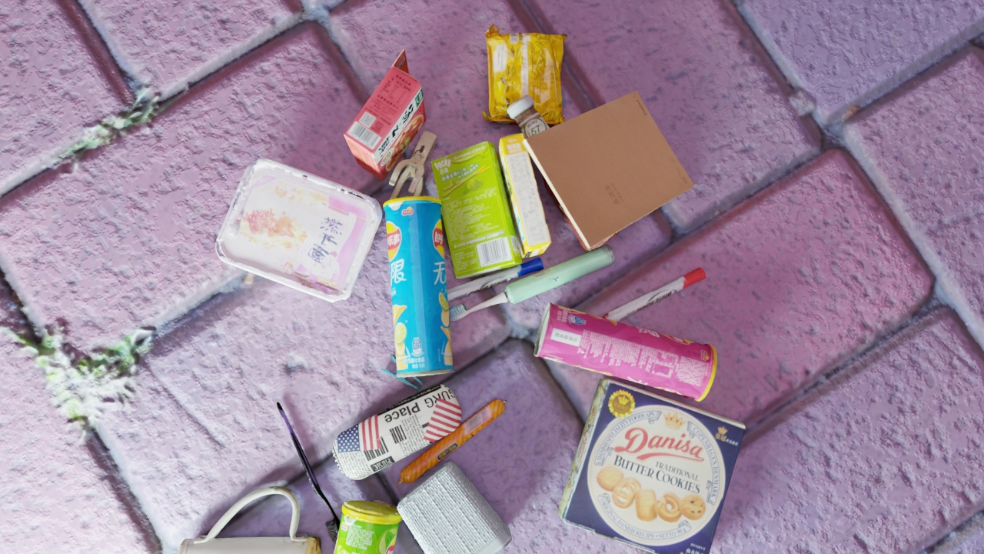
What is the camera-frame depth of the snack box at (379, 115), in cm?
86.4
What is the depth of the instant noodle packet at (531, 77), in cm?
91.5
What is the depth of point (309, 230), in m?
0.84
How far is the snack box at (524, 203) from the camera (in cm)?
87.4
